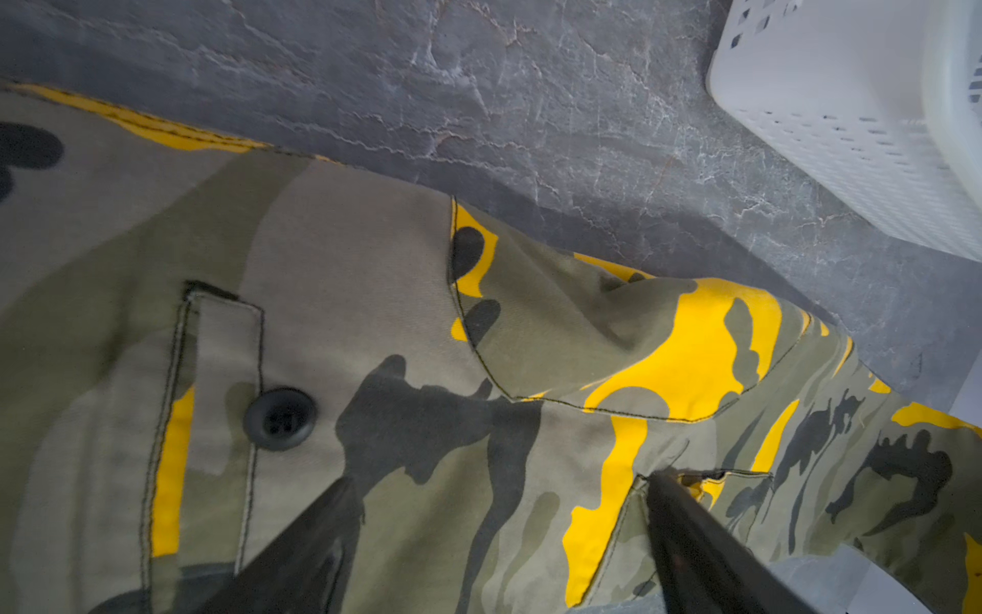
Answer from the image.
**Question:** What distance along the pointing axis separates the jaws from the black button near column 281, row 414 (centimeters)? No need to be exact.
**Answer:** Around 2 cm

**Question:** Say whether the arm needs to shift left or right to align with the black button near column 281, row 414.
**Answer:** Left

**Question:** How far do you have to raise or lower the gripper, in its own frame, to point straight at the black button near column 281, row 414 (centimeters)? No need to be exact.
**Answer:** 1 cm up

